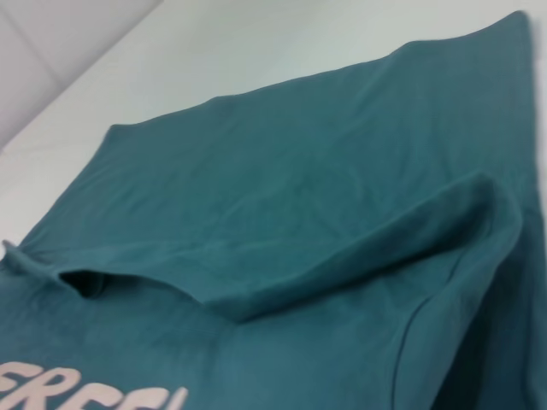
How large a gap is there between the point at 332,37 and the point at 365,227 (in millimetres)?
351

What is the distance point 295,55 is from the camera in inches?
25.55

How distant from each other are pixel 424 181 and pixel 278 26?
0.466 m

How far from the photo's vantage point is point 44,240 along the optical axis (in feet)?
1.853

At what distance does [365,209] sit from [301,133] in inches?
5.67

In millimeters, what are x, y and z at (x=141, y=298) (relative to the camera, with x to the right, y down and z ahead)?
(-109, 73, 414)

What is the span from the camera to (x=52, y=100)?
106.7 cm

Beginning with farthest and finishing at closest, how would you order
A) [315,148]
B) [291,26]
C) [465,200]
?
[291,26] → [315,148] → [465,200]

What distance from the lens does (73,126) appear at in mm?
848

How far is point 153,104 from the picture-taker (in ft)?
2.462

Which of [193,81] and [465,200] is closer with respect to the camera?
[465,200]

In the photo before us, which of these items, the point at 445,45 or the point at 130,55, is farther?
the point at 130,55

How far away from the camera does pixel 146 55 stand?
3.211 ft

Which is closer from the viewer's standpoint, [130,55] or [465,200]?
[465,200]

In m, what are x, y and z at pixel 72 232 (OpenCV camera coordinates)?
(-0.218, 0.027, 0.550)

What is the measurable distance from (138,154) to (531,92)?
0.435m

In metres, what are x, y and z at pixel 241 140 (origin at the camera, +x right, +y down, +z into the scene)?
(-0.039, -0.070, 0.543)

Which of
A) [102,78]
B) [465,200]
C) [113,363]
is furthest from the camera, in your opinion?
[102,78]

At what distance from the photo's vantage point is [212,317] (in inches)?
14.31

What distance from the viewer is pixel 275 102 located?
572mm

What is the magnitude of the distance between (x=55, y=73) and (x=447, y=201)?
38.16 inches

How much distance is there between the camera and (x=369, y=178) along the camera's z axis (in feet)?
1.342

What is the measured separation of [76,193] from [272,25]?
0.378 m
